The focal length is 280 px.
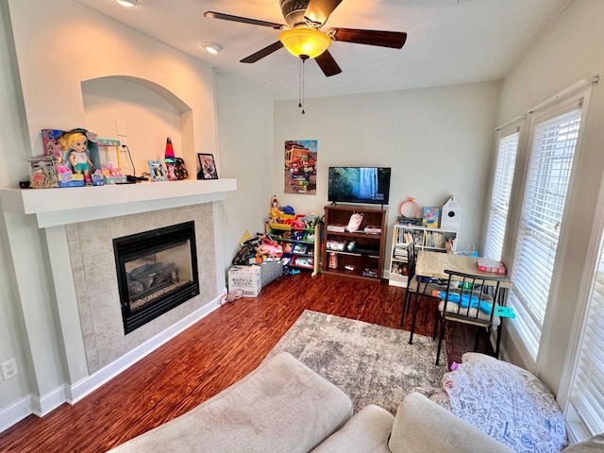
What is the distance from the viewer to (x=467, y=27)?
2010 mm

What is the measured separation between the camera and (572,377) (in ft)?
4.38

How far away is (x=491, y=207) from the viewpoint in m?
3.23

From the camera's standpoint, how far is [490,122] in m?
3.38

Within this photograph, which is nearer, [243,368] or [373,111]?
[243,368]

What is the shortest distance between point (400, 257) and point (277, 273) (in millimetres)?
1722

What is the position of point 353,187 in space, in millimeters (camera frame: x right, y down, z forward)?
(733, -558, 4012)

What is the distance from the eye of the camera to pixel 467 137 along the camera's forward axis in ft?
11.5

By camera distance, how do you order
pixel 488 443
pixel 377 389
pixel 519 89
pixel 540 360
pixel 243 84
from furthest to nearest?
pixel 243 84 → pixel 519 89 → pixel 377 389 → pixel 540 360 → pixel 488 443

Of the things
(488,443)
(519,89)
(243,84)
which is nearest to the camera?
(488,443)

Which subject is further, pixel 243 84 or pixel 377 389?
pixel 243 84

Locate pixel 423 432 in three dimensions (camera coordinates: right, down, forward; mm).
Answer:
(465, 790, 1078)

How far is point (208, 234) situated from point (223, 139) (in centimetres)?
121

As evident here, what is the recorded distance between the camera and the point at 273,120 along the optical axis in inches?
174

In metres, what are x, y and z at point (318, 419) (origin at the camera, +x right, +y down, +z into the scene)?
(0.08, 0.89, 1.30)

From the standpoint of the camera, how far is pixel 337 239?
14.3ft

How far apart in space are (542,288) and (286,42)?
2.16 metres

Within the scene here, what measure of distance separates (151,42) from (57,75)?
821 millimetres

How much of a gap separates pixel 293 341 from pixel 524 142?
2600 millimetres

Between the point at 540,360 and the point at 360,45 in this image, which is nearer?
the point at 540,360

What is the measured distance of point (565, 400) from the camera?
1.36m

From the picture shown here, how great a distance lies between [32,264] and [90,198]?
1.66 ft

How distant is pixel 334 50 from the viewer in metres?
2.46
